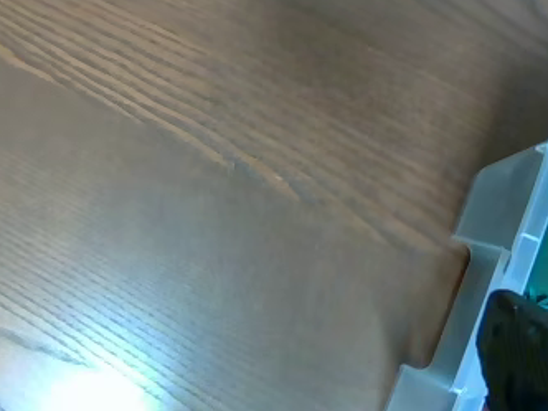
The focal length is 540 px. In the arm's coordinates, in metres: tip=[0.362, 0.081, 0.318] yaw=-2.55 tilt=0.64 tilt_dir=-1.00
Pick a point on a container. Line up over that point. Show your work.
Container: at (537, 174)
Spot straight below the gripper: (203, 252)
Gap right in the picture ≈ 0.188 m
Gap up in the picture ≈ 0.050 m
Picture right, in the arm's axes = (cos(yaw), sin(yaw)) = (cos(-2.55), sin(-2.55)) = (-0.830, -0.558)
Picture up, in the arm's axes = (-sin(yaw), cos(yaw)) = (0.558, -0.830)
Move = gap right × picture right + gap up × picture up = 0.188 × (-0.830, -0.558) + 0.050 × (0.558, -0.830) = (-0.128, -0.146) m
Goal = tip + move = (0.362, 0.081) + (-0.128, -0.146) = (0.234, -0.065) m
Distance to move = √((-0.128)² + (-0.146)²) = 0.194 m
Lined up before the move (within 0.02 m)? 0.194 ≥ 0.02, so no
